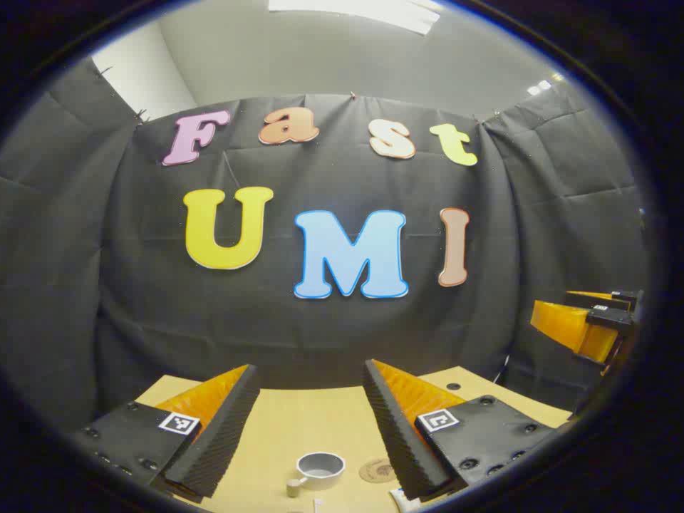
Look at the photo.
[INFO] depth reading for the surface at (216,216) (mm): 717
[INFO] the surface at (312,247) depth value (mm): 759
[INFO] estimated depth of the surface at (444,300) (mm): 815
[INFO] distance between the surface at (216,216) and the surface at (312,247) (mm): 375
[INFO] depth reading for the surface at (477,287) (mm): 842
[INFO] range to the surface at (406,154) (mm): 838
